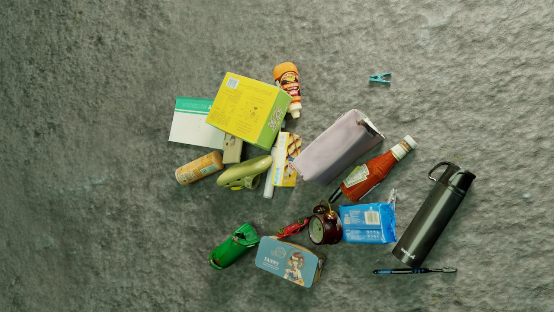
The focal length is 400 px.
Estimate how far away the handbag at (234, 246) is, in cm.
107.5
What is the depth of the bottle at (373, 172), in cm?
95.1
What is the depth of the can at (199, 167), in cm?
117.8
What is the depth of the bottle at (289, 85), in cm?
106.9
